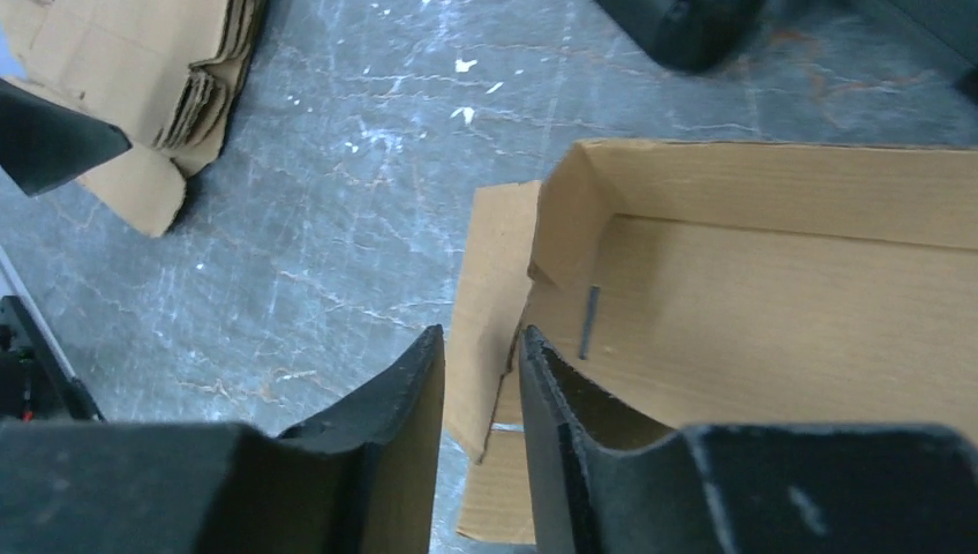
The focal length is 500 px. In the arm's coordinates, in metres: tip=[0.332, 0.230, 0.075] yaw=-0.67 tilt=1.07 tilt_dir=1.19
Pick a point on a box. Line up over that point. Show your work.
Box: pixel (762, 266)
Going straight down, the gripper lands at: (489, 334)
Gap right in the image: about 0.076 m
Gap up in the image: about 0.023 m
Image right, in the arm's axes = (cos(yaw), sin(yaw)) = (cos(-0.67), sin(-0.67)) = (0.784, -0.621)
Image up, in the arm's axes = (-sin(yaw), cos(yaw)) = (0.621, 0.784)
Move = gap right * image right + gap up * image up = 0.076 * (0.784, -0.621) + 0.023 * (0.621, 0.784) = (0.074, -0.029) m
New position = tip + move = (0.332, 0.230) + (0.074, -0.029) = (0.406, 0.201) m
Distance to move = sqrt(0.074^2 + (-0.029)^2) = 0.079 m
Lined up already (within 0.02 m)? 0.079 >= 0.02, so no
